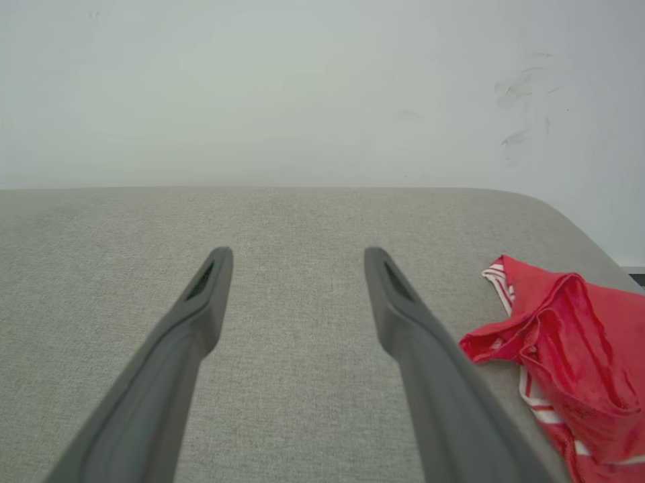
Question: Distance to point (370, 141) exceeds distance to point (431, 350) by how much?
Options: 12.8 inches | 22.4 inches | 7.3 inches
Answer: 22.4 inches

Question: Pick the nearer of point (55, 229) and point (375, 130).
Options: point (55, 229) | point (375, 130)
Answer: point (55, 229)

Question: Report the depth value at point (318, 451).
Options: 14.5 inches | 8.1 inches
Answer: 8.1 inches

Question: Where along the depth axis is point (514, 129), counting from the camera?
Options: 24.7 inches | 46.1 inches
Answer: 24.7 inches

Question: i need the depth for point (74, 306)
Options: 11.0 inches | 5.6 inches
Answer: 11.0 inches

